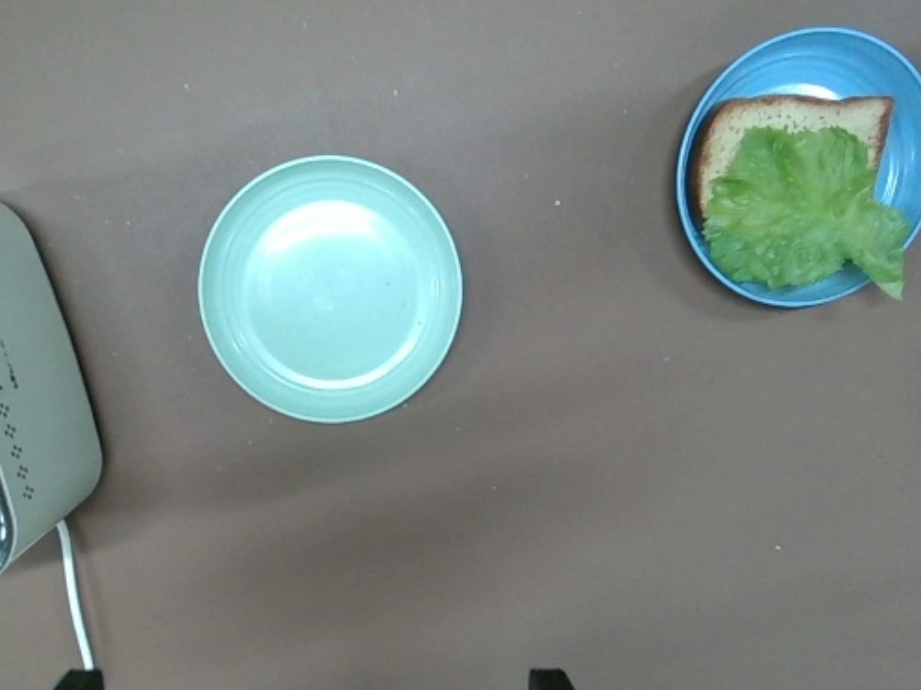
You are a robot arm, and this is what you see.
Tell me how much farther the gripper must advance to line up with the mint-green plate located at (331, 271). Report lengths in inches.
15.9 in.

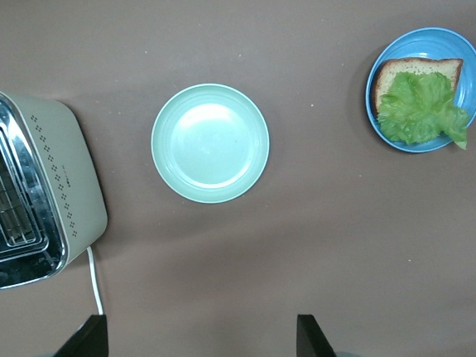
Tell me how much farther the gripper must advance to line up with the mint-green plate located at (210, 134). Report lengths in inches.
15.8 in.

